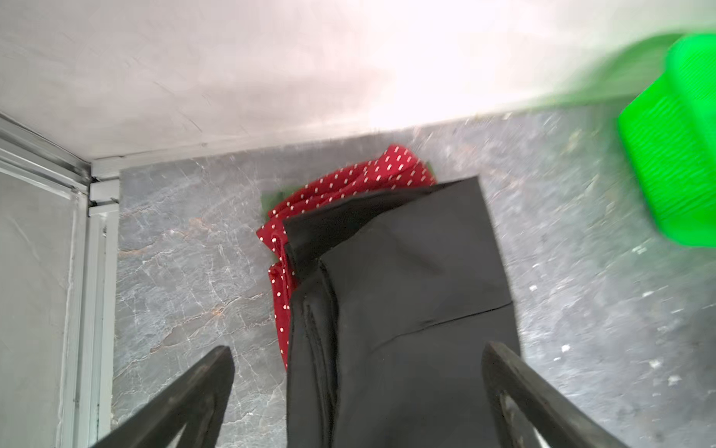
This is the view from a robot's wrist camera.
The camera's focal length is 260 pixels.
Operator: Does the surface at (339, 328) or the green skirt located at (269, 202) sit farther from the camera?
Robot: the green skirt located at (269, 202)
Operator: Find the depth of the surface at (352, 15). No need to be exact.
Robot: approximately 22 cm
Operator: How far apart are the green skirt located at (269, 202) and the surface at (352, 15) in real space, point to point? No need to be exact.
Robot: approximately 20 cm
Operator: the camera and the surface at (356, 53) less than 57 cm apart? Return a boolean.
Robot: true
